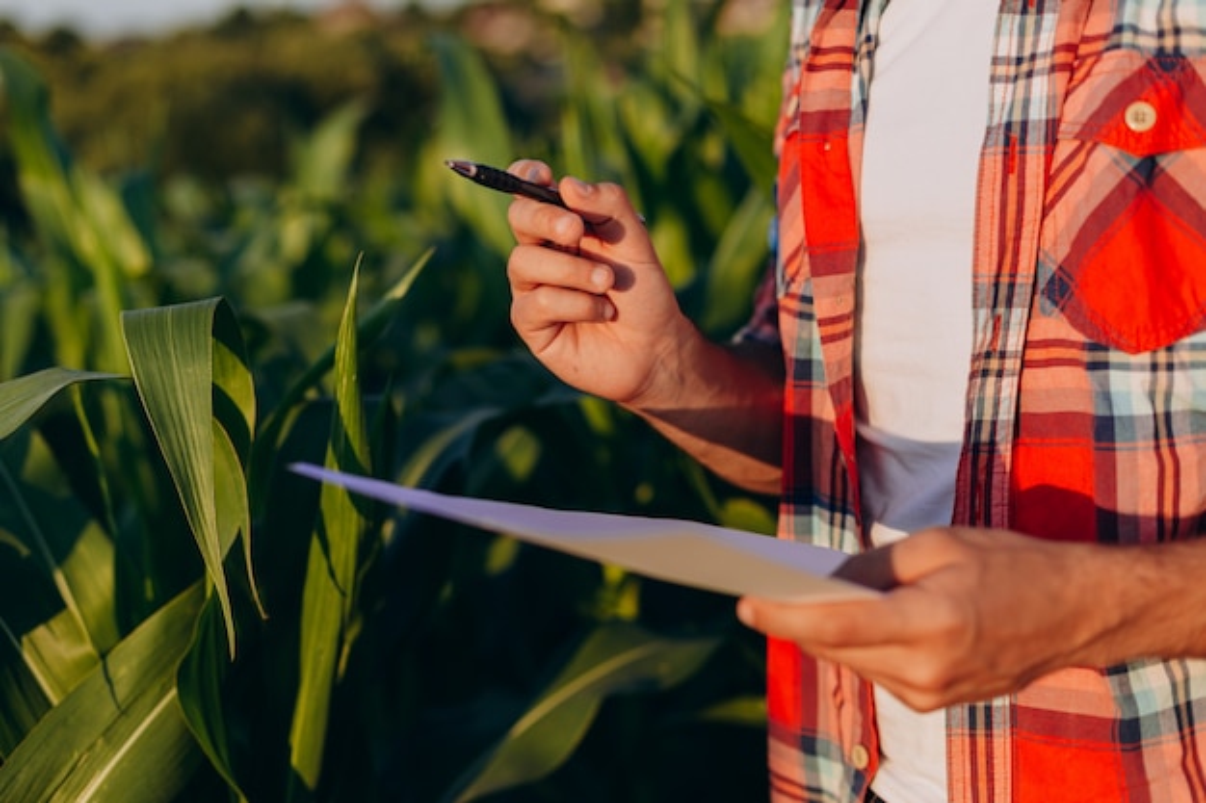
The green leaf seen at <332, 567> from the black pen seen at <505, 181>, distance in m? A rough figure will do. 0.23 m
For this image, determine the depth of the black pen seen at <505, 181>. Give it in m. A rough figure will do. 0.98 m
